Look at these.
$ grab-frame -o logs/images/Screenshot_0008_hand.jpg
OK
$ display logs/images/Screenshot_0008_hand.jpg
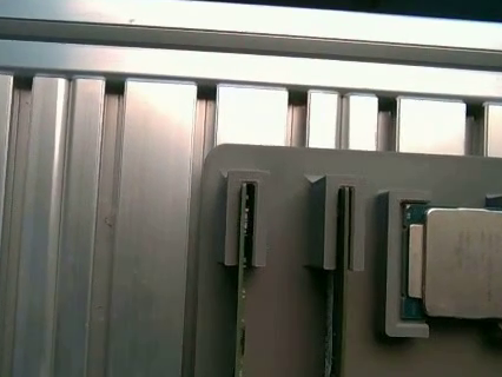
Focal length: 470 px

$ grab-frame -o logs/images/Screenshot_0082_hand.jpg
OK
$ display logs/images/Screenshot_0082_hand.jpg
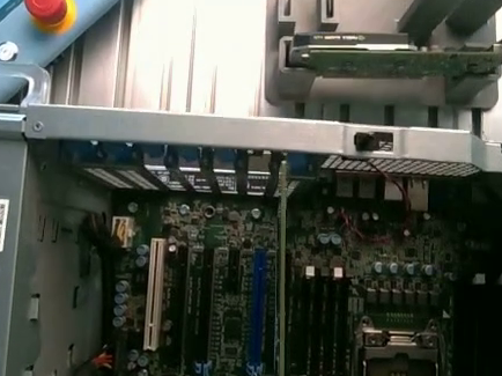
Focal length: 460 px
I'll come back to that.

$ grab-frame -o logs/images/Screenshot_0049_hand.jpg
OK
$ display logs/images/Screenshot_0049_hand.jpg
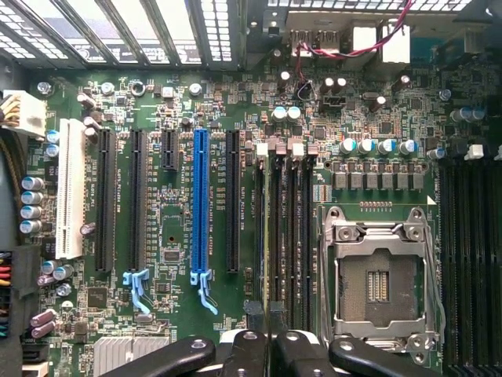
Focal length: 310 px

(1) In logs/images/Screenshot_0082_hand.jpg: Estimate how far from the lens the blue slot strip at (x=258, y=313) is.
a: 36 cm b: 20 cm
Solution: a
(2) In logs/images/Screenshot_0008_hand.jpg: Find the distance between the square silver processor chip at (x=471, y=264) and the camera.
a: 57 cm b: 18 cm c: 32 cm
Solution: b
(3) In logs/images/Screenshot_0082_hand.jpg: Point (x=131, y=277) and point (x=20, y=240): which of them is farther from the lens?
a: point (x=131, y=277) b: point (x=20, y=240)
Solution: a
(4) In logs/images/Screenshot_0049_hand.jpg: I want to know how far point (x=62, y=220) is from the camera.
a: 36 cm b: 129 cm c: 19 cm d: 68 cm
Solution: c
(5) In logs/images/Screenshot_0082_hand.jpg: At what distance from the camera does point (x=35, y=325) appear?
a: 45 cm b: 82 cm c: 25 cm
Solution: c
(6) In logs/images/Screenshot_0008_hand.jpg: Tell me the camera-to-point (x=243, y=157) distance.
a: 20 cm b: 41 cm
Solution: a
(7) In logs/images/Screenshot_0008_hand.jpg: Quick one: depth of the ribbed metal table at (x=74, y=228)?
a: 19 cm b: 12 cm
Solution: a
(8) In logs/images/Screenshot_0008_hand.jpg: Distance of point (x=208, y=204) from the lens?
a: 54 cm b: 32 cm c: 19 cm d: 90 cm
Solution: c
